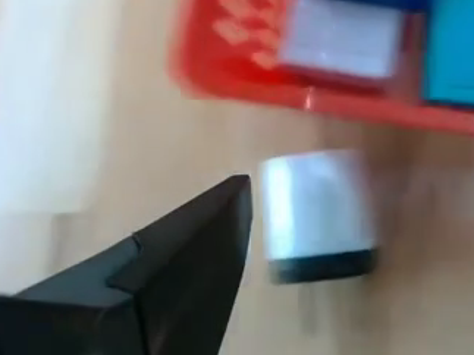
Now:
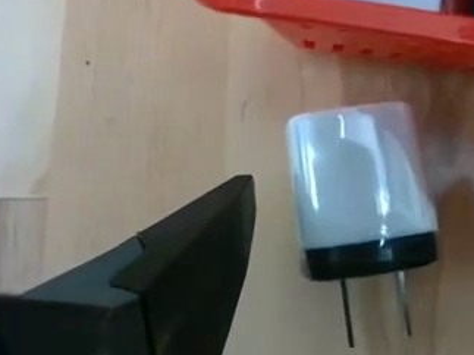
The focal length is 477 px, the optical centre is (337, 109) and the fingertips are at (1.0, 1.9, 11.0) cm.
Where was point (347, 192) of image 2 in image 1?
[308, 217]
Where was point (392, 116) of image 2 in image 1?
[348, 160]
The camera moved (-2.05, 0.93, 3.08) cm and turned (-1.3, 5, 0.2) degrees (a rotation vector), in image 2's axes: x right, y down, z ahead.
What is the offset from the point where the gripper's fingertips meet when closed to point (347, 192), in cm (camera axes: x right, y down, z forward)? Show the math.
Match in image 1: (308, 217)
Lens distortion: small
Corrected for the turn = (308, 217) rotated by (1.3, -5, -0.2) degrees = (266, 207)
Parallax in x = 266 - 347 = -81 px
Pixels from centre = 266 - 337 = -71 px
Depth = (focal length · move right - pixels from centre · move ahead) / parallax = (477 · (-2.05) - (-71) · 3.08) / (-81) = (-977.85 - (-218.68)) / (-81) = -759.17 / (-81) = 9.4 cm
Right of the camera = (x - centre x) · depth / focal length = (347 - 337) · 9.4 / 477 = 0.2 cm
Down from the camera = (y - centre y) · depth / focal length = (192 - 109) · 9.4 / 477 = 1.6 cm
Offset = (right, down, depth) - fingertips = (0.2, 1.6, 9.4) - (1.0, 1.9, 11.0) = (-0.8, -0.3, -1.6) cm
Between the fingers? yes
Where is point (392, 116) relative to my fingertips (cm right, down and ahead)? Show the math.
Match in image 1: (348, 160)
Lens distortion: small
Corrected for the turn = (348, 160) rotated by (1.3, -5, -0.2) degrees = (307, 149)
Parallax in x = 307 - 392 = -85 px
Pixels from centre = 307 - 337 = -30 px
Depth = (focal length · move right - pixels from centre · move ahead) / parallax = (477 · (-2.05) - (-30) · 3.08) / (-85) = (-977.85 - (-92.4)) / (-85) = -885.45 / (-85) = 10.4 cm
Right of the camera = (x - centre x) · depth / focal length = (392 - 337) · 10.4 / 477 = 1.2 cm
Down from the camera = (y - centre y) · depth / focal length = (116 - 109) · 10.4 / 477 = 0.2 cm
Offset = (right, down, depth) - fingertips = (1.2, 0.2, 10.4) - (1.0, 1.9, 11.0) = (0.2, -1.7, -0.6) cm
Between the fingers? no
